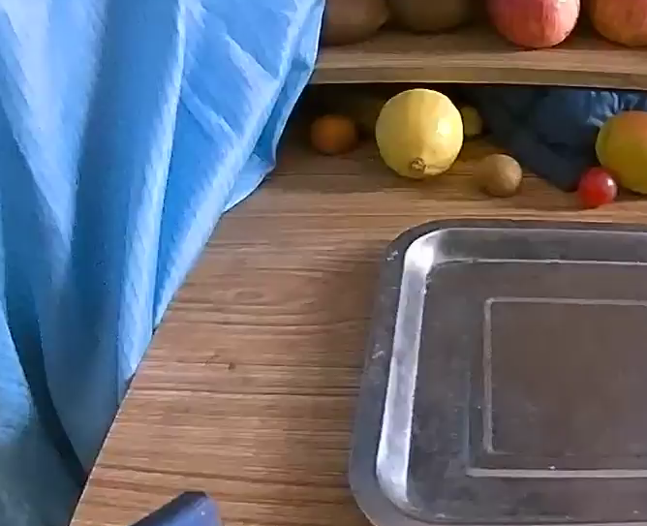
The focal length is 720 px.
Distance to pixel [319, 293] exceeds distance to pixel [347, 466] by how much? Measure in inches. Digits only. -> 3.7
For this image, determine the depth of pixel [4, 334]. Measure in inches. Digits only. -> 13.5
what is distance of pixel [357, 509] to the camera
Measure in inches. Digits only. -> 10.6
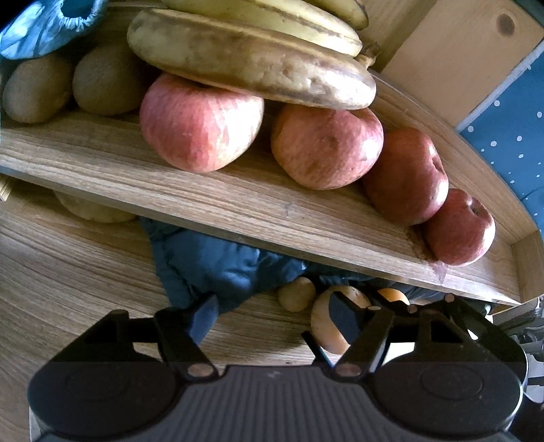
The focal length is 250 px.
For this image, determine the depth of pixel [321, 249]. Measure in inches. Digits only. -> 5.7
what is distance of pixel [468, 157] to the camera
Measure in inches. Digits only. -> 7.0
